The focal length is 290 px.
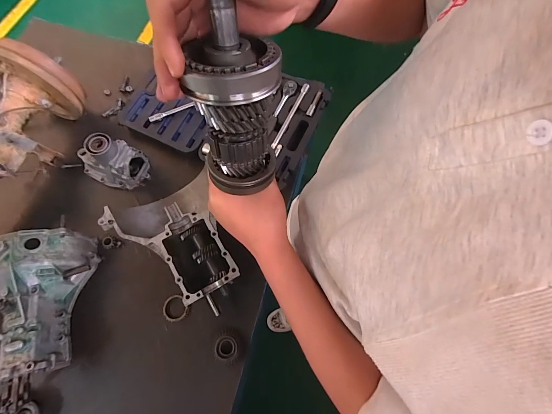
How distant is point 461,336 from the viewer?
151 millimetres

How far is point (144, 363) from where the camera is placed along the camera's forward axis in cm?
69.1

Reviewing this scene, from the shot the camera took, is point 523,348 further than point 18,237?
No

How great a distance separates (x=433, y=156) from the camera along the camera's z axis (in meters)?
0.20

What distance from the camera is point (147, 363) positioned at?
69.3cm

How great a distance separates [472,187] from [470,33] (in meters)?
0.11

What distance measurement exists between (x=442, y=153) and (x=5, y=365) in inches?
32.97

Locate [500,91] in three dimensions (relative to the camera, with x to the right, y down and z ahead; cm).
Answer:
(12.9, -6.7, 16.5)

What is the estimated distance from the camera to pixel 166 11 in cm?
18.4

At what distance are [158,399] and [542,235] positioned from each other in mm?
787

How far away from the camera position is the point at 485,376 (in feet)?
0.46

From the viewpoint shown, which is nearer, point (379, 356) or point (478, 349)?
point (478, 349)

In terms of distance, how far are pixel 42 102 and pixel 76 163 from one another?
0.579 feet

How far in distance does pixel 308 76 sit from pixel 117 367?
3.143 feet

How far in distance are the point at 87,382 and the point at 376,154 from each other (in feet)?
2.65

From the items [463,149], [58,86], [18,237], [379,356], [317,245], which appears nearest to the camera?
[463,149]

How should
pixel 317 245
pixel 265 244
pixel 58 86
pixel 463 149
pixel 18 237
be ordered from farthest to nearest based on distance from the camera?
pixel 58 86 > pixel 18 237 > pixel 317 245 > pixel 265 244 > pixel 463 149

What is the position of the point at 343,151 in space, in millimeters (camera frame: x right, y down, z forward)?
(74, -61, 313)

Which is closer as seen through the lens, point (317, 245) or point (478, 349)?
point (478, 349)

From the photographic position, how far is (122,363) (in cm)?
68.3

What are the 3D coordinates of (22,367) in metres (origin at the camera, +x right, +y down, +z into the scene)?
(-0.510, 0.322, 0.575)

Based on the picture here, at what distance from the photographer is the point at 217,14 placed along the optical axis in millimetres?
193

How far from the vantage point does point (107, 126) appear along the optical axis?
0.90 meters
